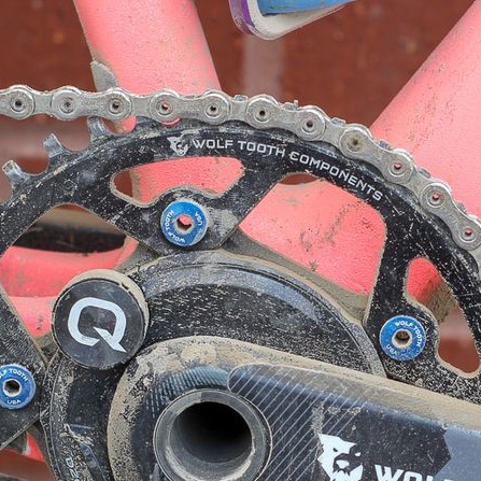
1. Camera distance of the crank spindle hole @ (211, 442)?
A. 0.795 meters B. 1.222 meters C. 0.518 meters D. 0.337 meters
C
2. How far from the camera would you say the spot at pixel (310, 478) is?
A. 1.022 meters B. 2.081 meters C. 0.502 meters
C
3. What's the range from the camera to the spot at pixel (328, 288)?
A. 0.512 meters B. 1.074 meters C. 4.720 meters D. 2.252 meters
A
